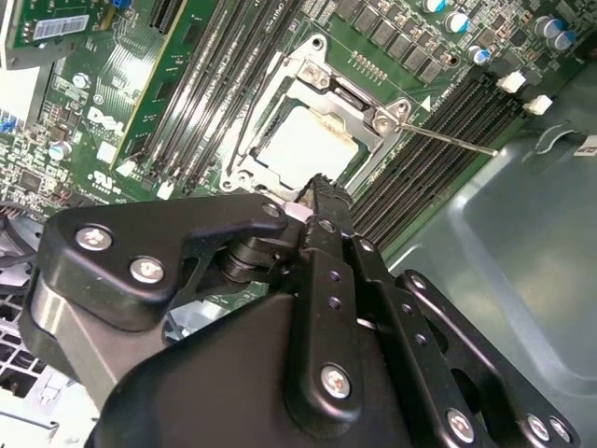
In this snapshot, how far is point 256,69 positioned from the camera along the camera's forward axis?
187mm

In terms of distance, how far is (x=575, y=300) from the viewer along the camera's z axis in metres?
0.142

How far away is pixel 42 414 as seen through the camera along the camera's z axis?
0.223 meters

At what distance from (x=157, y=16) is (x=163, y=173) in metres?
0.081

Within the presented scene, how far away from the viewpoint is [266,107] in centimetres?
19.6

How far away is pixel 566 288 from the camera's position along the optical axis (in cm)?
14.6

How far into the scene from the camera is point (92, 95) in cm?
19.6

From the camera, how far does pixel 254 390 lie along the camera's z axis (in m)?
0.062

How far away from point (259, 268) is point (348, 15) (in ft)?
0.424

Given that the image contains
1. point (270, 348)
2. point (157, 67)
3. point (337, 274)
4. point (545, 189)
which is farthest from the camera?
point (545, 189)

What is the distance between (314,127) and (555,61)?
125 millimetres

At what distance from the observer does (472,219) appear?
211 millimetres

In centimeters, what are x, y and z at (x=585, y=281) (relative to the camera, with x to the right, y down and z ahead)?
(11.2, 2.3, 14.2)

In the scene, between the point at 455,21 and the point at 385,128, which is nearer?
the point at 455,21

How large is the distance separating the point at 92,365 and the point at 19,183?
218mm

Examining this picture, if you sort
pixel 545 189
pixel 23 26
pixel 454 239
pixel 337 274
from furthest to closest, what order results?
pixel 454 239
pixel 545 189
pixel 23 26
pixel 337 274

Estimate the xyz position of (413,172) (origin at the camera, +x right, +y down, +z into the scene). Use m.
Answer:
(0.068, -0.029, 0.216)

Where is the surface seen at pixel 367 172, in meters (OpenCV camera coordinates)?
(0.041, -0.029, 0.217)

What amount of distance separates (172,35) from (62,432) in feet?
0.801

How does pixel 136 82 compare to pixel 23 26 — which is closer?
pixel 23 26

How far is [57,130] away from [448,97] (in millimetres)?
213

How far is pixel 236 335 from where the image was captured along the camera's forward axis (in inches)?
2.76
